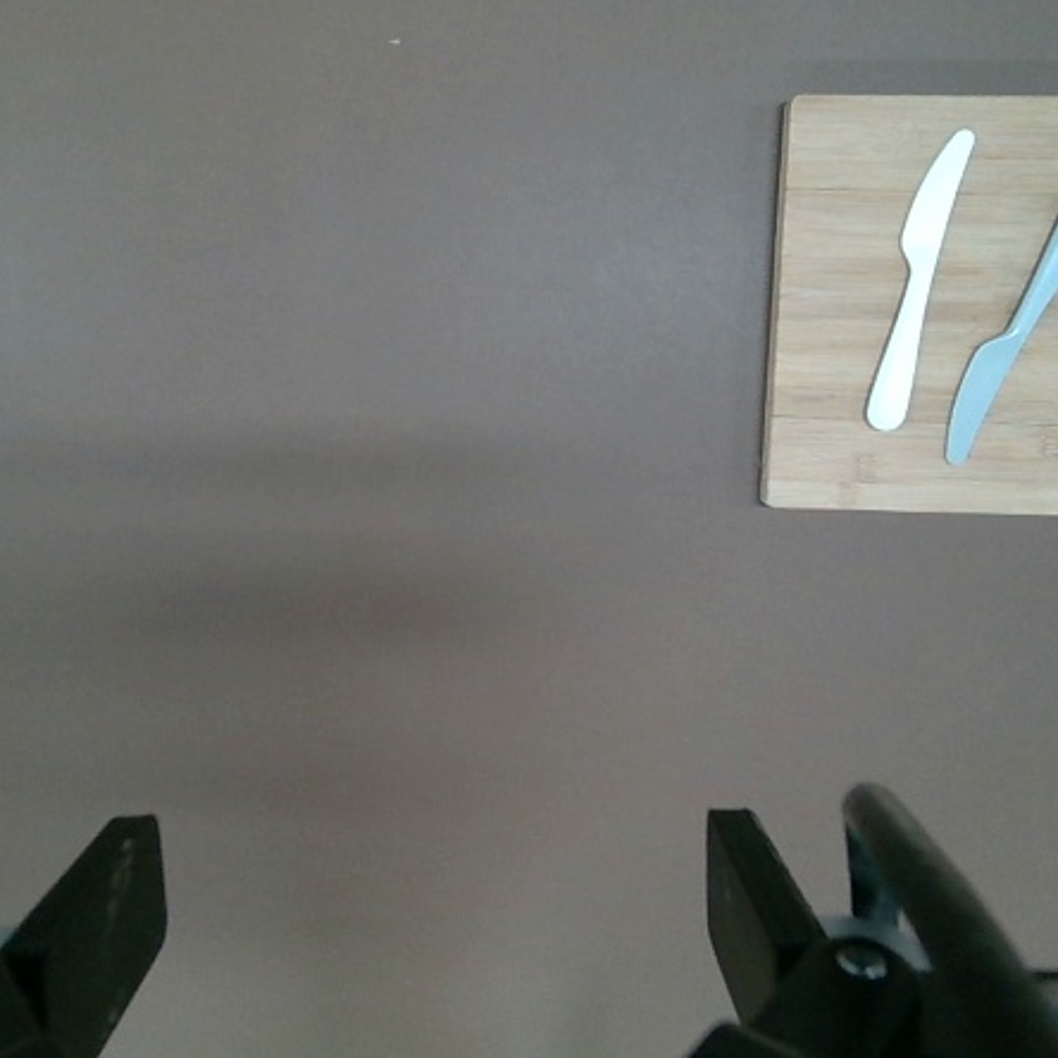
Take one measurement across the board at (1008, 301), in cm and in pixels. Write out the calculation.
Real span ≈ 23.9 cm
Opposite edges: (1006, 513), (1010, 99)
Apparent span = √((1010 − 1006)² + (513 − 99)²) = 414 px
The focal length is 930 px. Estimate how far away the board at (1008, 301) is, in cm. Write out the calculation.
Distance = focal length × real span / apparent span = 930 × 23.9 / 414 = 53.7 cm
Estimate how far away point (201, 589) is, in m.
0.60
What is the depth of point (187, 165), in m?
0.56
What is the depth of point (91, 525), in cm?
59.2
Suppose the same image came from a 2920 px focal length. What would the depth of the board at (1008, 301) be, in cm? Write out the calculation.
Distance = focal length × real span / apparent span = 2920 × 23.9 / 414 = 168.6 cm
